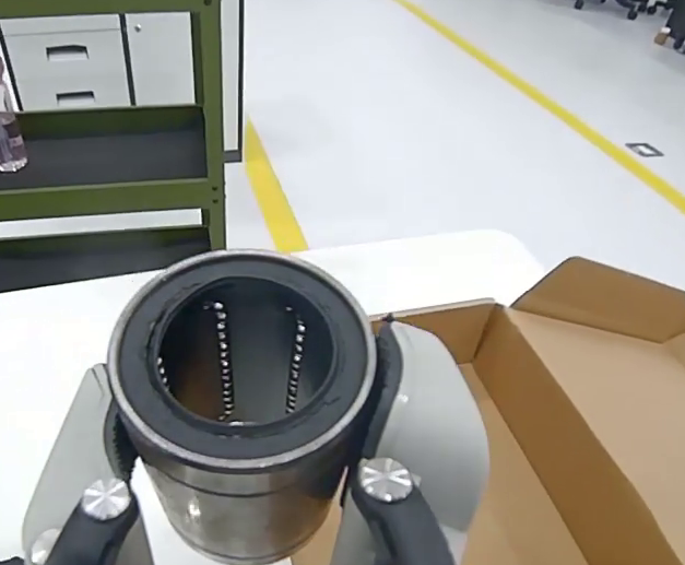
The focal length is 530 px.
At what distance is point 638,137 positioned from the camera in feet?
7.417

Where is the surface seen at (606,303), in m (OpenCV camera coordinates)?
(0.209, 0.017, 0.445)

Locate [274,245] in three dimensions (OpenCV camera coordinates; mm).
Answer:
(-205, -110, 1532)

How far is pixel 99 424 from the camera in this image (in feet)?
0.317

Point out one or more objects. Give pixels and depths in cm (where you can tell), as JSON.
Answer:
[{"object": "green cart", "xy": [20, 201], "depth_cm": 83.7}, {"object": "metal cylindrical bearing", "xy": [239, 415]}]

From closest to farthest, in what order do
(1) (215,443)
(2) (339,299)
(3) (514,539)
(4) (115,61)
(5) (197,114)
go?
(1) (215,443), (2) (339,299), (3) (514,539), (5) (197,114), (4) (115,61)

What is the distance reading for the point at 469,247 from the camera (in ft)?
1.883

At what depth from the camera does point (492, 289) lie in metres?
0.527

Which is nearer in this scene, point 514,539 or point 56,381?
point 514,539

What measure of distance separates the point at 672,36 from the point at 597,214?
80.92 inches

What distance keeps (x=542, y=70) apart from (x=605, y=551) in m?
2.785

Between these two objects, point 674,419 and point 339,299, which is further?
point 674,419

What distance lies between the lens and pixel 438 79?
2539 millimetres

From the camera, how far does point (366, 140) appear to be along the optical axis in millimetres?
2049

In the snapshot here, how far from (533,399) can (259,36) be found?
284.6 centimetres

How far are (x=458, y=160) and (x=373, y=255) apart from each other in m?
1.539

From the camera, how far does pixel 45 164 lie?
978 millimetres

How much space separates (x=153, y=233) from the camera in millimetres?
1280
